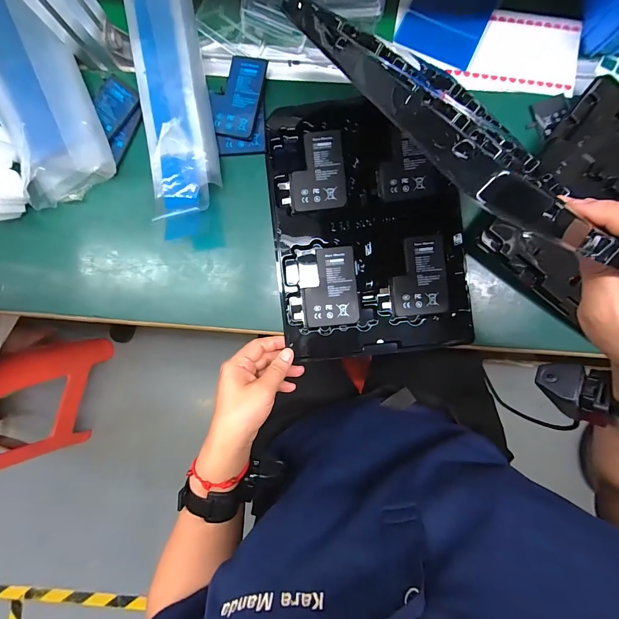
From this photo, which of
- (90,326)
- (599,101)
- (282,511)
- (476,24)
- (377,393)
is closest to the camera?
(282,511)

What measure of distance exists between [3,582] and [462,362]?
164.6cm

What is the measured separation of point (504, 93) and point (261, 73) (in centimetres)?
27.7

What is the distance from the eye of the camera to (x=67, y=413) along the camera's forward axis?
97.0 cm

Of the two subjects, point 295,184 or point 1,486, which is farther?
point 1,486

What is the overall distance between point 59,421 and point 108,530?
50.5 cm

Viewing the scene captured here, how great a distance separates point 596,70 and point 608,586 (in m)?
0.491

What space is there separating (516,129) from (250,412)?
425 millimetres

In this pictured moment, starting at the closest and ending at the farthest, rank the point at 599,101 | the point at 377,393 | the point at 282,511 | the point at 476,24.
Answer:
the point at 282,511 < the point at 599,101 < the point at 476,24 < the point at 377,393

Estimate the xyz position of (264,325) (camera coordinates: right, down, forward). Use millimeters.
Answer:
(-53, 19, 375)

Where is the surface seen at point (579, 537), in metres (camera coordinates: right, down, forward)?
(0.169, 0.143, 0.200)

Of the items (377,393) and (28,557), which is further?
(28,557)

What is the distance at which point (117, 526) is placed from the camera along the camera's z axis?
115.9 cm

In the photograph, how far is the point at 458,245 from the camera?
0.358m

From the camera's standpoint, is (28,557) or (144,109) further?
(28,557)

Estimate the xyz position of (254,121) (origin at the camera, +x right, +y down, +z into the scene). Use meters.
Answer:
(-0.062, -0.211, 0.355)

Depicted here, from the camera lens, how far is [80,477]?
45.23 inches

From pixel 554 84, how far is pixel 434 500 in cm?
45.4

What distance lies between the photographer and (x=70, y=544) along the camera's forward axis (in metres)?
1.137

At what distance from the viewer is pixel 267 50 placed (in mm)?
369

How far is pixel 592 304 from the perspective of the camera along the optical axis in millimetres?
202

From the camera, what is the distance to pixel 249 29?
0.350 metres

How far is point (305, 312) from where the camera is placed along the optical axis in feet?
1.210
